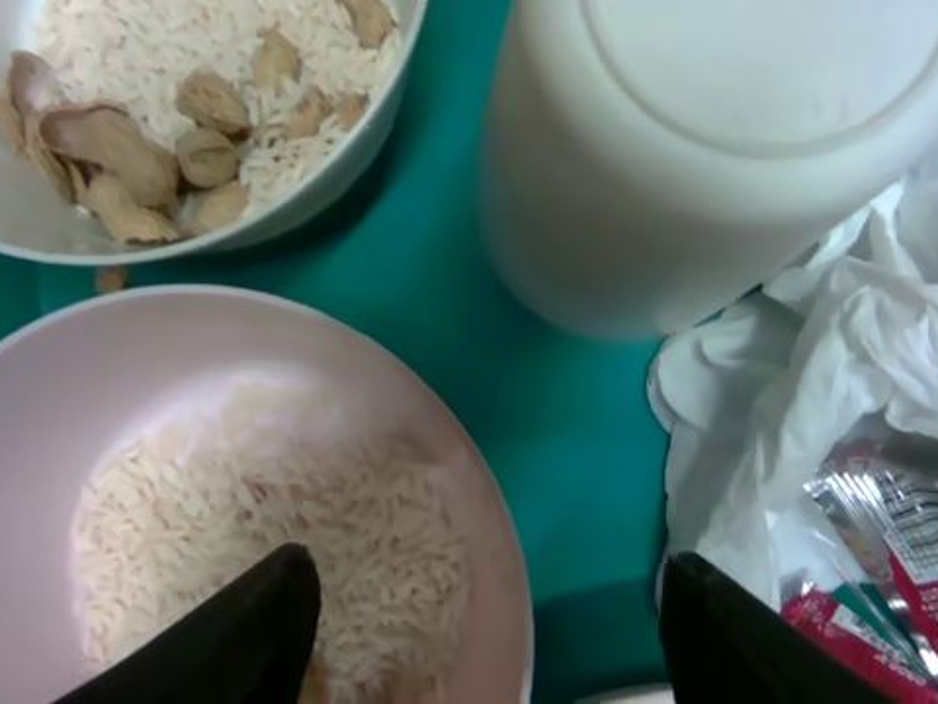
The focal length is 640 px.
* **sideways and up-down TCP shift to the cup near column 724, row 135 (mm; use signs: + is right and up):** (28, 62)
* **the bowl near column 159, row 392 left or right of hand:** left
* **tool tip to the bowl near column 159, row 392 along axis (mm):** 46
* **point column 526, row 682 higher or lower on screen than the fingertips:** lower
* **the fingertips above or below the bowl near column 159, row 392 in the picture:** below
